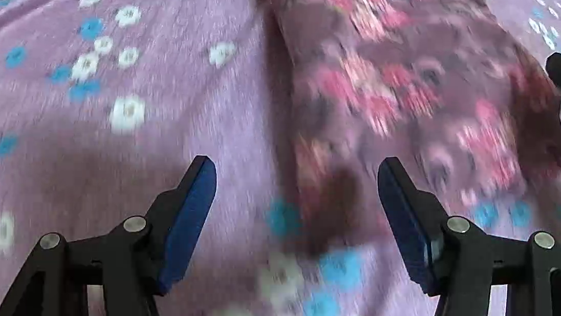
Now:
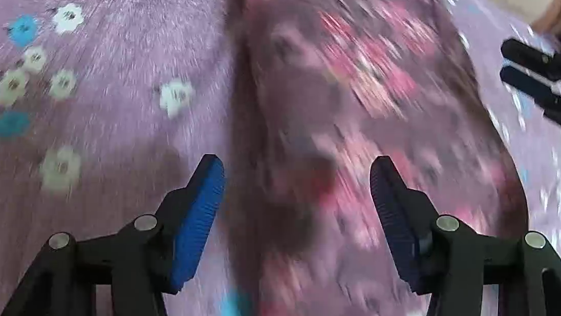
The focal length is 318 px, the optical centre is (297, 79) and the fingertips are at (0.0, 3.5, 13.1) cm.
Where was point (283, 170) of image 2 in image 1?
[300, 73]
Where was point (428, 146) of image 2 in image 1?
[428, 55]
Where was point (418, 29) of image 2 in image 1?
out of view
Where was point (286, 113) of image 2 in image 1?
[298, 36]
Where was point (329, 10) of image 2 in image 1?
out of view
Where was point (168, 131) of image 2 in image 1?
[216, 77]
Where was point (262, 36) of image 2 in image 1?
out of view
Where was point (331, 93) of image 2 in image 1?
[332, 18]
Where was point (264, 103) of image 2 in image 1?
[286, 37]
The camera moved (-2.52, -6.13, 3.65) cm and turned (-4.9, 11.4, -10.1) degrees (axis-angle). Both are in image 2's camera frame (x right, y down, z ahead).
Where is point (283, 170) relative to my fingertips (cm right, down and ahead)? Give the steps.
Match in image 1: (300, 73)
Lens distortion: small
Corrected for the turn = (300, 73) rotated by (4.9, -11.4, 10.1) degrees = (240, 40)
Shift in y = 40 − 170 = -130 px
Pixels from centre = 40 − 79 = -39 px
Depth = (focal length × move down − pixels from centre × move ahead) ÷ shift = (318 × (-6.13) − (-39) × 3.65) ÷ (-130) = (-1949.34 − (-142.35)) ÷ (-130) = -1806.99 ÷ (-130) = 13.9 cm
Right of the camera = (x − centre x) × depth ÷ focal length = (283 − 297) × 13.9 ÷ 318 = -0.6 cm
Down from the camera = (y − centre y) × depth ÷ focal length = (170 − 79) × 13.9 ÷ 318 = 4.0 cm
Offset = (right, down, depth) − fingertips = (-0.6, 4.0, 13.9) − (0.0, 3.5, 13.1) = (-0.6, 0.5, 0.8) cm
Between the fingers? maybe
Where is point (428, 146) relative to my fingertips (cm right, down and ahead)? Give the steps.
Match in image 1: (428, 55)
Lens distortion: large, but it mostly cancels out here
Corrected for the turn = (428, 55) rotated by (4.9, -11.4, 10.1) degrees = (364, 47)
Shift in y = 47 − 146 = -99 px
Pixels from centre = 47 − 79 = -32 px
Depth = (focal length × move down − pixels from centre × move ahead) ÷ shift = (318 × (-6.13) − (-32) × 3.65) ÷ (-99) = (-1949.34 − (-116.8)) ÷ (-99) = -1832.54 ÷ (-99) = 18.5 cm
Right of the camera ≈ 8.3 cm
Down from the camera ≈ 4.2 cm
Offset = (right, down, depth) − fingertips = (8.3, 4.2, 18.5) − (0.0, 3.5, 13.1) = (8.3, 0.7, 5.4) cm
Between the fingers? no
